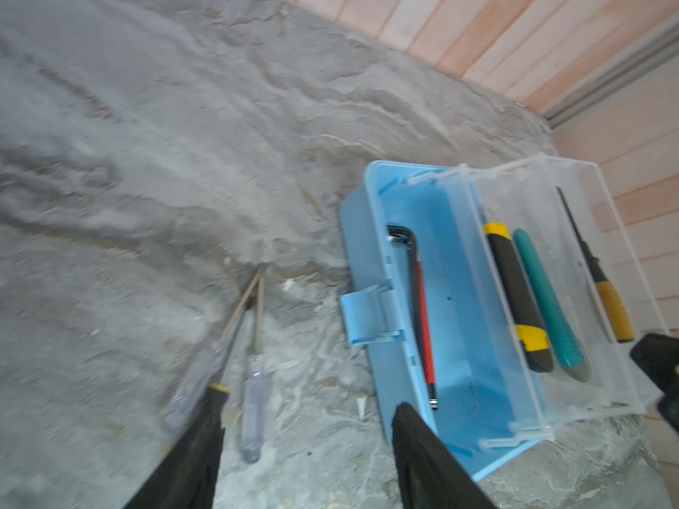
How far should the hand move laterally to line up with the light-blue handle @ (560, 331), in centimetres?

right: 26.6cm

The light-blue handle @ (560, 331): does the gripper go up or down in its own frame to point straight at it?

down

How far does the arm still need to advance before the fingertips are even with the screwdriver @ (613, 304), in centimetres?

about 17.0cm

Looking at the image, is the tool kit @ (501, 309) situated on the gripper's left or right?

right

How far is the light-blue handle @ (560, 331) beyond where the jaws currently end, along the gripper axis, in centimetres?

about 17.6cm

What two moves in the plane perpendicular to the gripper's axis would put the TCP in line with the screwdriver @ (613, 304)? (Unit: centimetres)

right: 29.9cm; down: 8.1cm

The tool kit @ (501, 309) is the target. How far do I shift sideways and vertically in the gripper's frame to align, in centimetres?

right: 18.7cm; down: 8.2cm

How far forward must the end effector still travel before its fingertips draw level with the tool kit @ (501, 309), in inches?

about 6.4in

